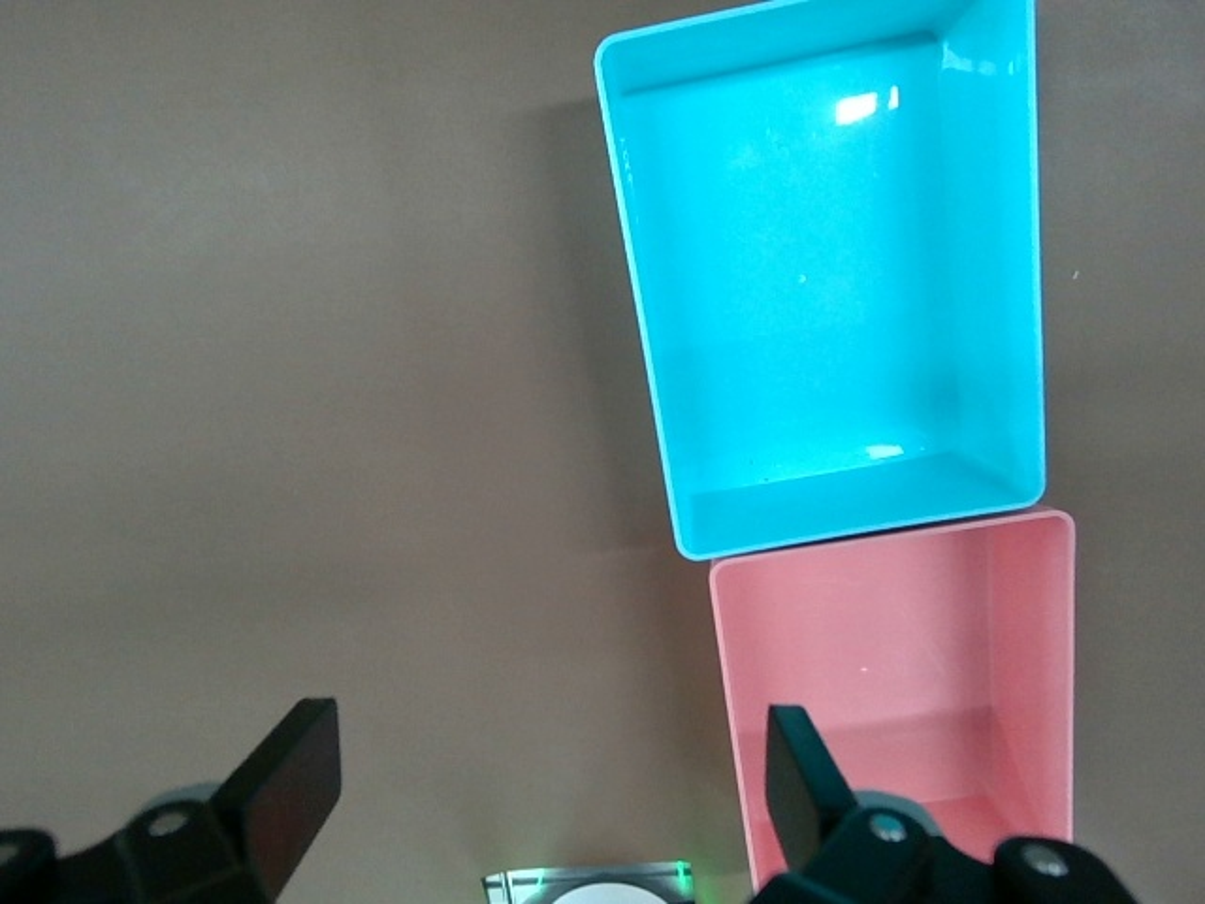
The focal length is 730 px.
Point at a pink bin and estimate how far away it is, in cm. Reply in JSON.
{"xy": [923, 641], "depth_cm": 60.4}
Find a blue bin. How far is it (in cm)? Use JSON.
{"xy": [825, 159], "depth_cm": 51.0}
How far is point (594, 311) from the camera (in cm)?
54.1
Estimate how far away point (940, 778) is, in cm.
63.8
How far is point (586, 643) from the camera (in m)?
0.613
